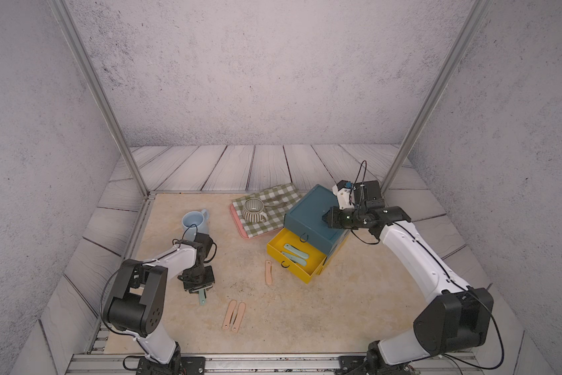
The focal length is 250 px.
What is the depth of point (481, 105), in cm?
73.4
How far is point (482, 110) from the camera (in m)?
0.731
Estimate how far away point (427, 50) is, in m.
0.813
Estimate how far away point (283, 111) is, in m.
0.968
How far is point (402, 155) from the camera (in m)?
1.081
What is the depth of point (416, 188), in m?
1.024
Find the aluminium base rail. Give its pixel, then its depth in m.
(455, 372), 0.749 m
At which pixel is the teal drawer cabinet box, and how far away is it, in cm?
(313, 229), 81.2 cm
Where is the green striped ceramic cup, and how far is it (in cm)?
(253, 212), 106.0 cm
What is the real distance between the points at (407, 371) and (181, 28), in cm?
122.7
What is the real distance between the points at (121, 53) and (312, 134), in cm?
74.0
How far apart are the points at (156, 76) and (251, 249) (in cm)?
72.0
